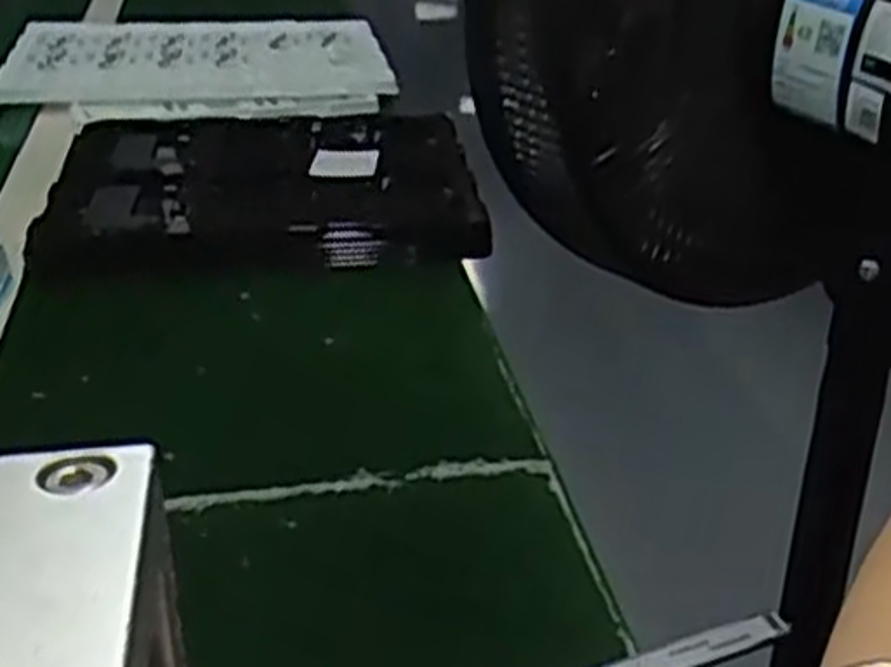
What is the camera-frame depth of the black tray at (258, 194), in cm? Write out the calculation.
Opposite edges: (29, 229), (489, 215)
Physical size across the view ≈ 36.6 cm
Size in pixels = sqrt((489 - 29)^2 + (229 - 215)^2) = 460 px
Focal length ≈ 1170 px
Distance = focal length * physical size / size in pixels = 1170 * 36.6 / 460 = 93.1 cm
